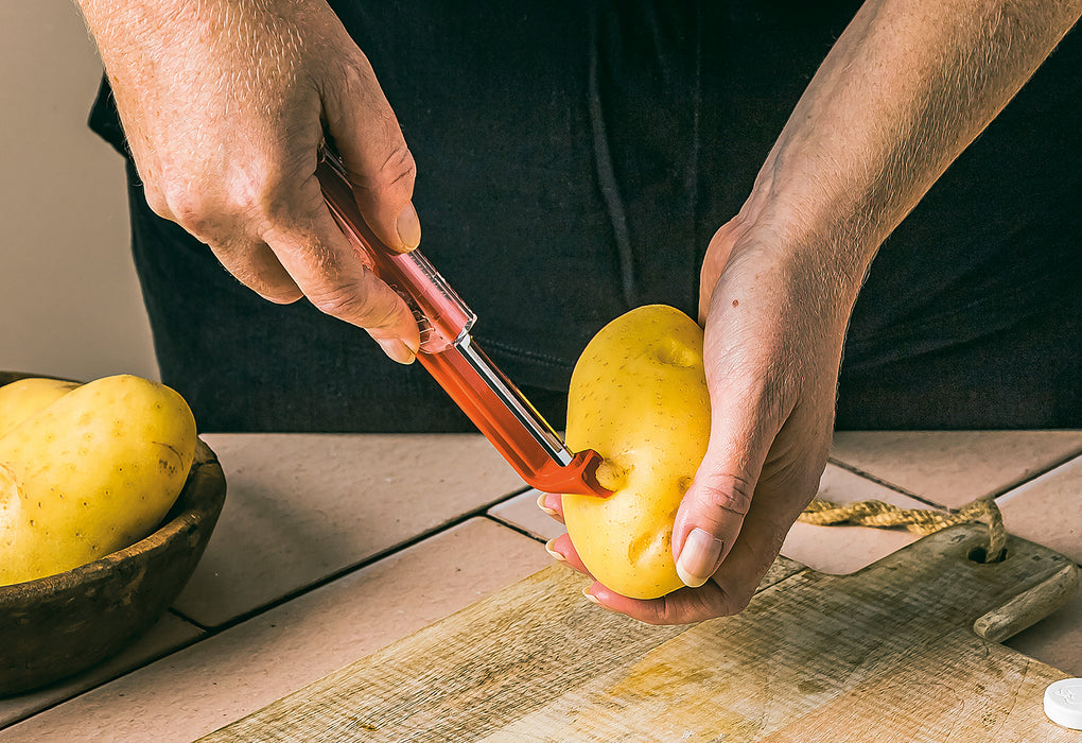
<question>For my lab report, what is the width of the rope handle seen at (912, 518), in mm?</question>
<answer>About 9 mm across.</answer>
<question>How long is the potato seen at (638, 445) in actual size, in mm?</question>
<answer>around 100 mm</answer>
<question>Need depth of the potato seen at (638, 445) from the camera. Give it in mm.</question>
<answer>Maybe 589 mm.</answer>
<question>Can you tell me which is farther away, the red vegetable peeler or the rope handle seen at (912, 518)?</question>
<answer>The more distant is the rope handle.</answer>
